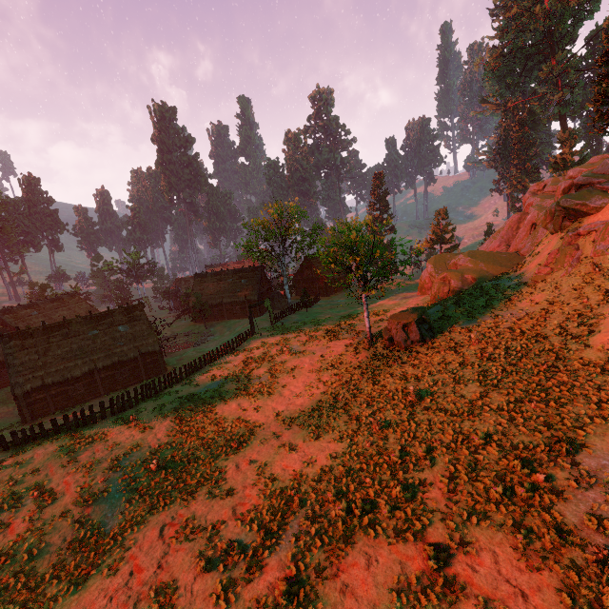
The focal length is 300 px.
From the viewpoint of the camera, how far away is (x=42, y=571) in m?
11.7

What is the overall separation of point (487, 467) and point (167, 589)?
467 inches

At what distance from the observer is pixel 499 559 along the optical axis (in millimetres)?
8711

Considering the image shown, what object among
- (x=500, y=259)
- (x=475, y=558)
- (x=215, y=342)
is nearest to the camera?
(x=475, y=558)

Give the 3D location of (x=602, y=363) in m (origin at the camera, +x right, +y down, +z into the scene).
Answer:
(13.42, 2.63, 13.70)

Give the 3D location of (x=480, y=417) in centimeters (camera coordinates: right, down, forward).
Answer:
(777, 499, 1348)

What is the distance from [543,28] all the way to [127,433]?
82.5 metres

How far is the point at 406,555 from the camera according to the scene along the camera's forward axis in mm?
9406

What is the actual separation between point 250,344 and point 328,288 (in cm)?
2728

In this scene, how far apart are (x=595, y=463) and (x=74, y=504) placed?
20.9 m

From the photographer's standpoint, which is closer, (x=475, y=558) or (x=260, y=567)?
(x=475, y=558)

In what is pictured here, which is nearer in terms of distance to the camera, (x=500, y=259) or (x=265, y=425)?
(x=265, y=425)

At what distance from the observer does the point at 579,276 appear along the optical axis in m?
19.8

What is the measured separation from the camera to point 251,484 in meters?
14.4

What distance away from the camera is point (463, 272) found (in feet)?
107

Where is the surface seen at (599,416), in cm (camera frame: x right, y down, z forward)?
(1099, 417, 1137)

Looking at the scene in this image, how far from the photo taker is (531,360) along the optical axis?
15.9 m

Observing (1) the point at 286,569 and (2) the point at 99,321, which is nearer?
(1) the point at 286,569

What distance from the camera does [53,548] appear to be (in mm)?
12414

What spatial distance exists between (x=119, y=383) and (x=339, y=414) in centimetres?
2591

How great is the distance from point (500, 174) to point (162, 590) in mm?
87322

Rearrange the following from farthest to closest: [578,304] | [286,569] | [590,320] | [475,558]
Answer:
[578,304]
[590,320]
[286,569]
[475,558]

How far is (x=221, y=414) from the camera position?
21.1 m
